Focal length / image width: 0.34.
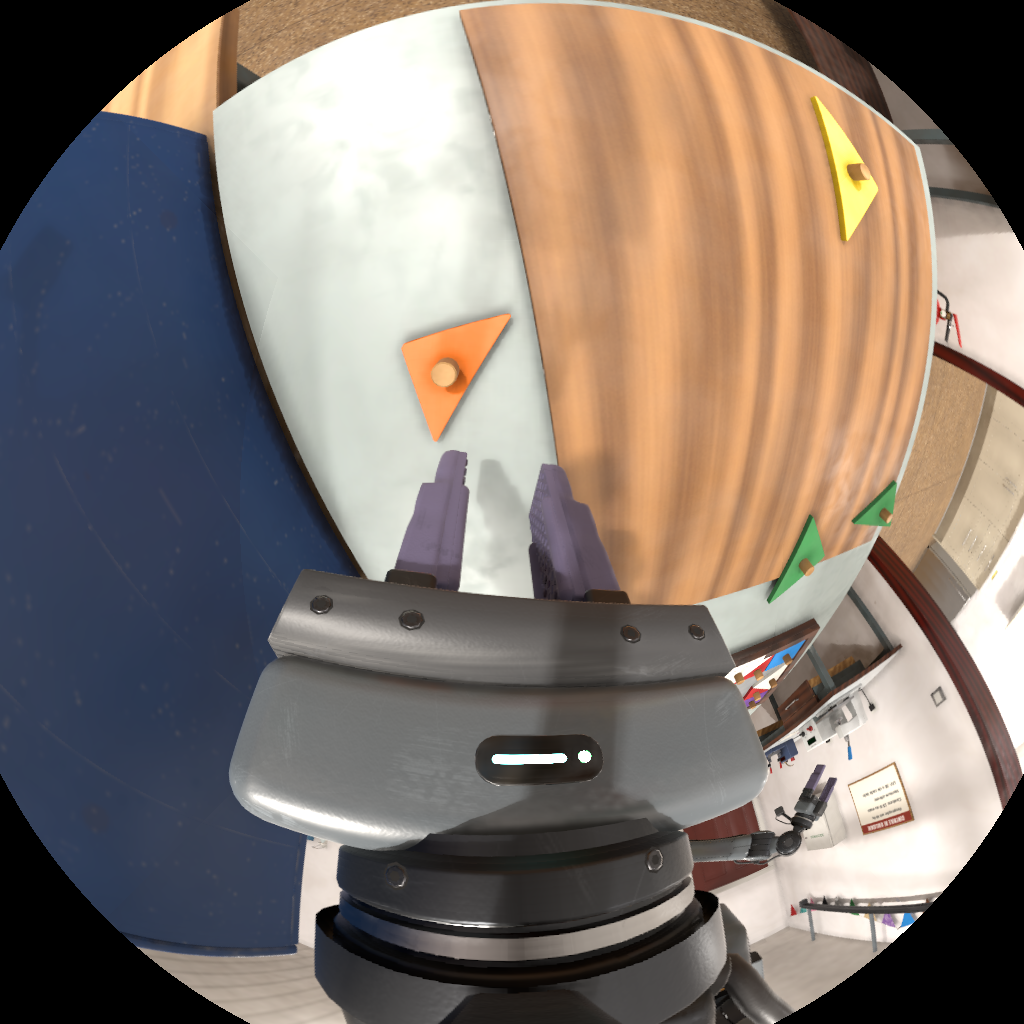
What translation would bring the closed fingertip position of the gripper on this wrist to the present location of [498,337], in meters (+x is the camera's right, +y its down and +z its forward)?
(-0.001, -0.075, 0.005)

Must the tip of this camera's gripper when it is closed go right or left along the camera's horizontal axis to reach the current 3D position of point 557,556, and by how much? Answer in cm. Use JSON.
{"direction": "right", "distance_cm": 1.9}

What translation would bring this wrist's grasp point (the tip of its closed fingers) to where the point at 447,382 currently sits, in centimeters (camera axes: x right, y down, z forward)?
(-2.5, -4.8, -0.1)

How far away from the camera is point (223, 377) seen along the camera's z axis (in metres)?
0.14

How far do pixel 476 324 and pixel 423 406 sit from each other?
51 millimetres

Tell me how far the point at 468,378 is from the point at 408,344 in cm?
3.5

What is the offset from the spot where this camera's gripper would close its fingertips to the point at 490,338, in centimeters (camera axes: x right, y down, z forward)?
(-0.5, -7.2, 0.0)

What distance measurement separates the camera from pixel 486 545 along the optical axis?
23.5 centimetres

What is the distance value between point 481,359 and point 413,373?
0.04 metres

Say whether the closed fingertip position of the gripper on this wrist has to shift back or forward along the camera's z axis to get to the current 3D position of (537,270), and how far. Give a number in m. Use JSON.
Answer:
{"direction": "back", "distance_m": 0.021}

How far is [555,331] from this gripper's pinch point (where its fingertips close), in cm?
7.9

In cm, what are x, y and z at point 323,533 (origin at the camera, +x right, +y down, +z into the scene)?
(-14.1, 1.6, 23.4)

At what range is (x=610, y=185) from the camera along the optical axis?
105 mm

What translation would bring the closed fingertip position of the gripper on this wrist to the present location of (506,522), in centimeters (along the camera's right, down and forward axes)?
(0.2, 1.9, 7.2)

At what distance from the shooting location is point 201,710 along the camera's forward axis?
0.09 meters

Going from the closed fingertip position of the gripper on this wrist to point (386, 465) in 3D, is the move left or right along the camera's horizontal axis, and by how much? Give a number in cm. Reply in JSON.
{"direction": "left", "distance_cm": 7.0}

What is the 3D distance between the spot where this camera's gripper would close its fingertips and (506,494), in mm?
60

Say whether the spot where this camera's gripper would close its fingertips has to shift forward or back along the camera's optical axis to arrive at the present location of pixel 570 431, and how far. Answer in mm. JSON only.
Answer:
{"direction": "forward", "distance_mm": 28}

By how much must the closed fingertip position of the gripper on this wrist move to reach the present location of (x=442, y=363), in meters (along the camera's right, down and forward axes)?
(-0.026, -0.056, -0.007)

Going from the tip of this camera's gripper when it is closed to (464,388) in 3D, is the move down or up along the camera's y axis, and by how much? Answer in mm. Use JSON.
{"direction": "up", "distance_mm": 51}
